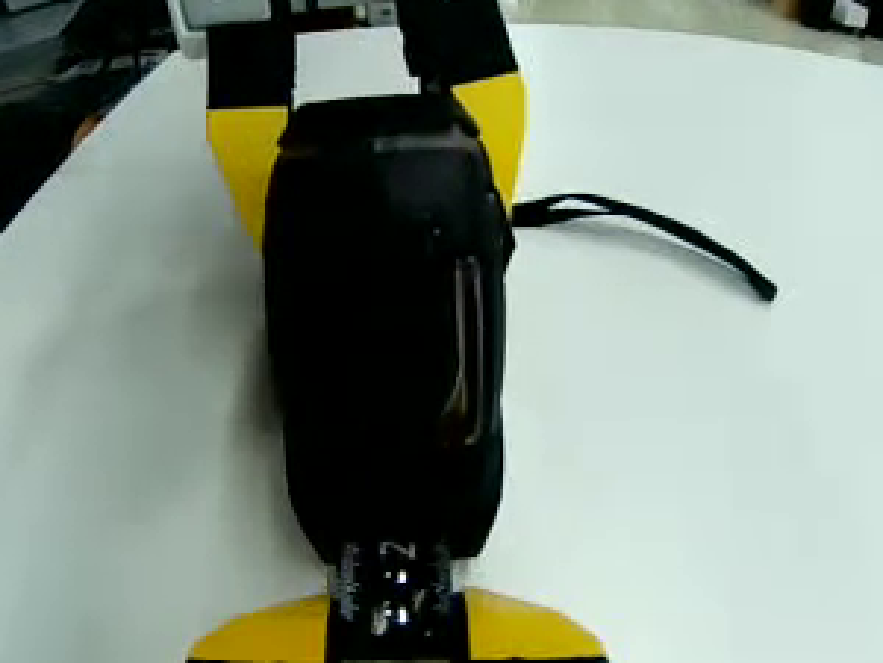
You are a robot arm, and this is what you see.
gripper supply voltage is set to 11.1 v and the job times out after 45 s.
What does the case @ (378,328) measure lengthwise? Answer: 86 millimetres
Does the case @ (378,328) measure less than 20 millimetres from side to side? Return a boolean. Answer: false
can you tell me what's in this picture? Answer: a dark, rounded pouch-like object with a strap lies on a table, with black and yellow gripper parts around it.
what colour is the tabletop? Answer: white
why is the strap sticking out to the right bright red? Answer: it isn't red, the strap sticking out to the right is black.
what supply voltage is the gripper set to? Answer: the gripper supply voltage is set to 11.1 v.
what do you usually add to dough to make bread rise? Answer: yeast
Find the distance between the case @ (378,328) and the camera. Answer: 102 millimetres
